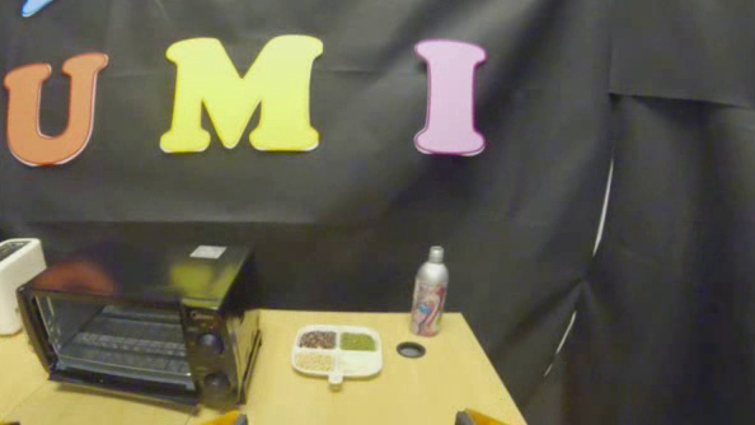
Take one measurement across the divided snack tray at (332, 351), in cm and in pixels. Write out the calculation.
Actual size ≈ 15.5 cm
Opposite edges: (291, 355), (381, 355)
Size in the image = 381 - 291 = 90 px
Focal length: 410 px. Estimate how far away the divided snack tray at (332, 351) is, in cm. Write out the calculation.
Distance from the camera = focal length · actual size / size in the image = 410 · 15.5 / 90 = 70.6 cm
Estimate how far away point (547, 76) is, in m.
0.829
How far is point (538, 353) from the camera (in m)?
1.069
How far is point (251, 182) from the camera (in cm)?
87.1
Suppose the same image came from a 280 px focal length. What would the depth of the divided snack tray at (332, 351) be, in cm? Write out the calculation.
Distance from the camera = focal length · actual size / size in the image = 280 · 15.5 / 90 = 48.2 cm
